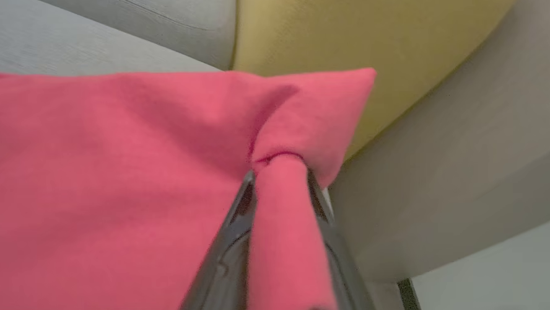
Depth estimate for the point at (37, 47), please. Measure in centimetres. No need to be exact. 26
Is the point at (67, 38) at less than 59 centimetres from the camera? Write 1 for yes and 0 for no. 1
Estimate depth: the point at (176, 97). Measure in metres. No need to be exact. 0.12
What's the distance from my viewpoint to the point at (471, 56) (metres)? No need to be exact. 0.48
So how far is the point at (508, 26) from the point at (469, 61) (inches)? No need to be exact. 3
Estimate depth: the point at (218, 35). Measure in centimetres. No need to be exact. 50
